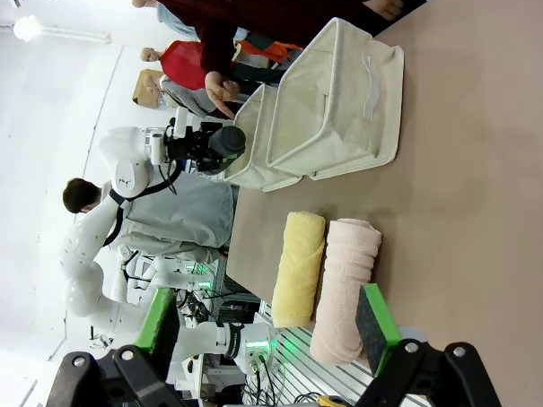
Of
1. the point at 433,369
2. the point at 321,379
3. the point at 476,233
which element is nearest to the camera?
the point at 433,369

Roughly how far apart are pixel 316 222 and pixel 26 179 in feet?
16.452

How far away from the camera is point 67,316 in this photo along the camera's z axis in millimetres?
4022

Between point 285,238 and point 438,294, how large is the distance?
1.092ft

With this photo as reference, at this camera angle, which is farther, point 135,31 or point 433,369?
point 135,31

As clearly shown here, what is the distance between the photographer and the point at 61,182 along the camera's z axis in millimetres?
4176

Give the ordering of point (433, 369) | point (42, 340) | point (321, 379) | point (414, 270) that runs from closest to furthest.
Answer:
point (433, 369) → point (414, 270) → point (321, 379) → point (42, 340)

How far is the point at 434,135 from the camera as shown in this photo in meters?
0.405

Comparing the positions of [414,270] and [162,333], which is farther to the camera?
[414,270]

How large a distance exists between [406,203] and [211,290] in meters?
1.915

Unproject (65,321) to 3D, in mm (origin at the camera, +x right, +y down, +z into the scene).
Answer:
(-3139, 1777, 4024)

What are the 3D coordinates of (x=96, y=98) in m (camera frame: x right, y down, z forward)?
(-2.723, -1.649, 4.391)

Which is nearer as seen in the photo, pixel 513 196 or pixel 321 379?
pixel 513 196

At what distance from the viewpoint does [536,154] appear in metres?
0.257

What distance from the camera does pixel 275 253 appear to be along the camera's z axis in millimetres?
846

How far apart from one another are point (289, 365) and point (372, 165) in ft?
2.320

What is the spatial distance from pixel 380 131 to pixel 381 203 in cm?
11.2

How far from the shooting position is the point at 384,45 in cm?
48.6

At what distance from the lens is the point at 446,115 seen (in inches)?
15.27

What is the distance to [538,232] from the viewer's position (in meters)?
0.244

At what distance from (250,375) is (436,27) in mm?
1134

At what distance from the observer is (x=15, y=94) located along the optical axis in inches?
148.52

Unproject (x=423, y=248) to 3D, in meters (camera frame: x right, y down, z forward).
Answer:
(0.199, 0.059, 0.394)
